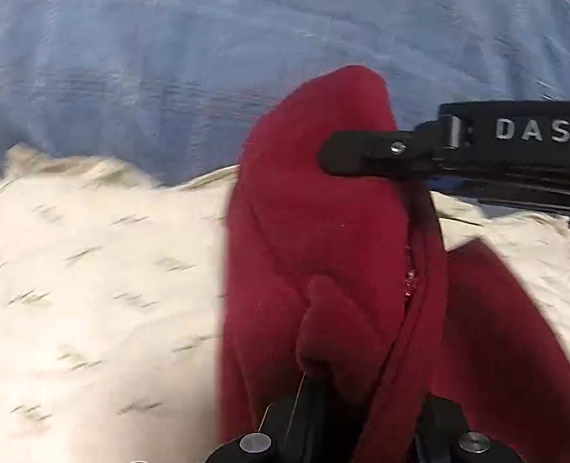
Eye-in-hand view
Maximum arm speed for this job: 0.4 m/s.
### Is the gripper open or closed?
I can't tell for sure, because the red fabric hides the space between its fingers.

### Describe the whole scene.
A piece of dark red fabric is bunched up in the middle of the view, near black gripper parts. Behind it are a cream cloth with small dark line marks and a blue cloth. A black bar with pale lettering reaches in from the right.

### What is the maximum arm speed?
The maximum arm speed is 0.4 m/s.

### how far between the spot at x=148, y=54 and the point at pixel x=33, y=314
19.6 cm

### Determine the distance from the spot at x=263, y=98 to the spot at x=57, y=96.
16.9 cm

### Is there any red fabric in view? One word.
Yes

